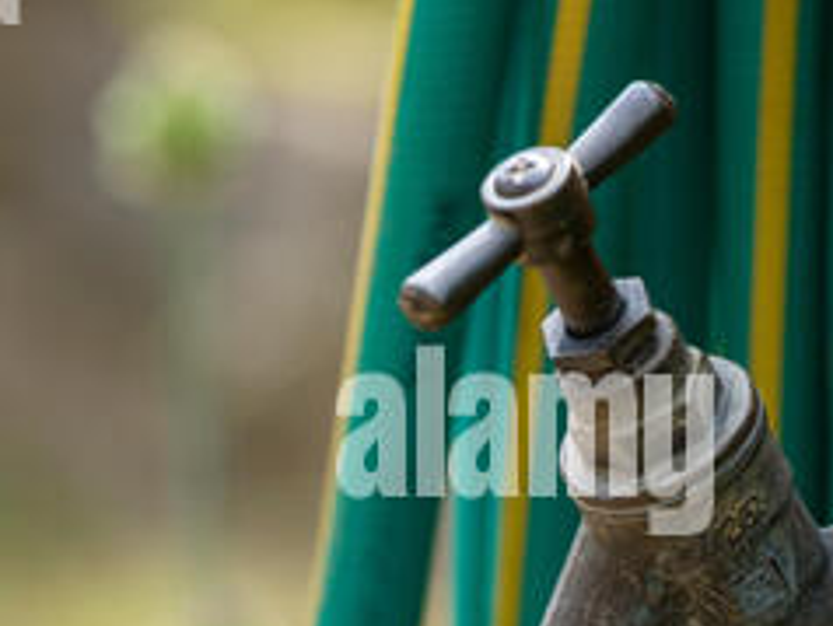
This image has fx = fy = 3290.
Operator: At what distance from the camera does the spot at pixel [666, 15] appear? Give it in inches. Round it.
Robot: around 22 in
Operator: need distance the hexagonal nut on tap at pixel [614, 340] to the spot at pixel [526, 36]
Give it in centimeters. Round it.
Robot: around 13 cm
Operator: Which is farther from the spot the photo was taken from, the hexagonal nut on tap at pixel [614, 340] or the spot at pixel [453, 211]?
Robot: the spot at pixel [453, 211]
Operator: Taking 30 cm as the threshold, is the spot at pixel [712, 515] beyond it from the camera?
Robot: yes
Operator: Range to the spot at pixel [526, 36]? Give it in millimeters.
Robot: around 564 mm
